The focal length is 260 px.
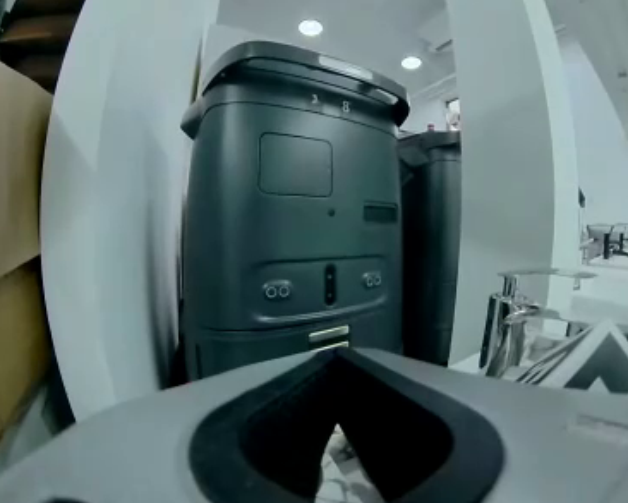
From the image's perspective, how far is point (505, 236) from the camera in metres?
0.510

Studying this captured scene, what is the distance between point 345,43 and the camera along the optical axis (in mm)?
4188

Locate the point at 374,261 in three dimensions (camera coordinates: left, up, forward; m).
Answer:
(-0.146, -0.026, 0.616)

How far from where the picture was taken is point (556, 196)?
0.394m

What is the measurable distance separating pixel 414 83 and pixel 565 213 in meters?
6.348

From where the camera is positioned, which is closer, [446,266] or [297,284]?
[297,284]

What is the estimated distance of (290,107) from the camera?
486 millimetres

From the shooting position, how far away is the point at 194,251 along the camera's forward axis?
50.7cm

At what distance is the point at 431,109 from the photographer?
5166mm

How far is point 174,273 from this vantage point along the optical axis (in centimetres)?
105.2

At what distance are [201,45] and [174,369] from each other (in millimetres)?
1696

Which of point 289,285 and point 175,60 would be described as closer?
point 289,285

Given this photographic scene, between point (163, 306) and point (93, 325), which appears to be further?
point (163, 306)

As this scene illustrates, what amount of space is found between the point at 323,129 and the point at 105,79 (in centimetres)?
41.2

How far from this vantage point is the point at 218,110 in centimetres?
46.6

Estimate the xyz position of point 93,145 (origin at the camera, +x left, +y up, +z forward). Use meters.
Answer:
(0.325, 0.148, 0.300)

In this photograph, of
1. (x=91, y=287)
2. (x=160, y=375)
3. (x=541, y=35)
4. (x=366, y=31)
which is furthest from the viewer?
(x=366, y=31)

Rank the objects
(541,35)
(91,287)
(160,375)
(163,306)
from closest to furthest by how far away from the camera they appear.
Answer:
(91,287) < (541,35) < (160,375) < (163,306)

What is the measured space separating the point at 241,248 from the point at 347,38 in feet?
18.043

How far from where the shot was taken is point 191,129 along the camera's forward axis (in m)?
0.512

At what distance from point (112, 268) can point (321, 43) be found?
5.631 metres

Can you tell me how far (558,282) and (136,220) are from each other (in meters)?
0.939

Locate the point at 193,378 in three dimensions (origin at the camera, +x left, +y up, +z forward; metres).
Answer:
(0.275, -0.292, 0.544)
